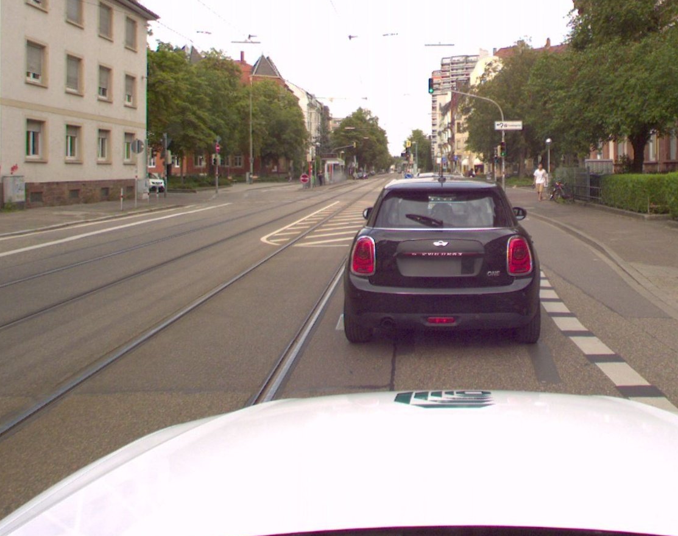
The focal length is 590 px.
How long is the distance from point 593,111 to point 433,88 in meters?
15.7

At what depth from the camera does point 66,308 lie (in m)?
7.31

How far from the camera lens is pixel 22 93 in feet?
78.6

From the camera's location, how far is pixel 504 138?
160 ft

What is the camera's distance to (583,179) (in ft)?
70.9

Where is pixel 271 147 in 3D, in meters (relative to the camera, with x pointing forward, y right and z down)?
(79.61, -8.44, -16.12)

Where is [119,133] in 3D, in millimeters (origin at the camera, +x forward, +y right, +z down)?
(31708, -10886, -6970)

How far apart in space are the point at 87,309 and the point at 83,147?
2362cm

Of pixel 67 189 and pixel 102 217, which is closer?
pixel 102 217

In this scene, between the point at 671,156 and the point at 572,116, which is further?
the point at 671,156

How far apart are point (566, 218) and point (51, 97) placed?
2129 centimetres

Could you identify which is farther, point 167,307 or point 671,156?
point 671,156

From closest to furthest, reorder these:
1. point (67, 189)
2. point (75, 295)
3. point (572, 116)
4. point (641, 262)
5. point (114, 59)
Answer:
point (75, 295) < point (641, 262) < point (572, 116) < point (67, 189) < point (114, 59)

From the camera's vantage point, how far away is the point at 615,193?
17091mm

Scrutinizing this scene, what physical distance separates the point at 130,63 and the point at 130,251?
76.7ft

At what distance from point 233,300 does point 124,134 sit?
27792 millimetres

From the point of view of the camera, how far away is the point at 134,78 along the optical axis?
32769 mm

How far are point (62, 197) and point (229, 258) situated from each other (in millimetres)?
18772

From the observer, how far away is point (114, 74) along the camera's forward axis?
30.6 m

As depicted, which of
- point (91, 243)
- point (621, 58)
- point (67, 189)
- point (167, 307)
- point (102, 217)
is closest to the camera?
point (167, 307)

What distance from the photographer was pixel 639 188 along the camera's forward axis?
1492 centimetres

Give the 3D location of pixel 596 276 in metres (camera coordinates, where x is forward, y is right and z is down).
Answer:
(7.98, 3.66, 0.12)

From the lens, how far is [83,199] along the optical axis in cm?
2878
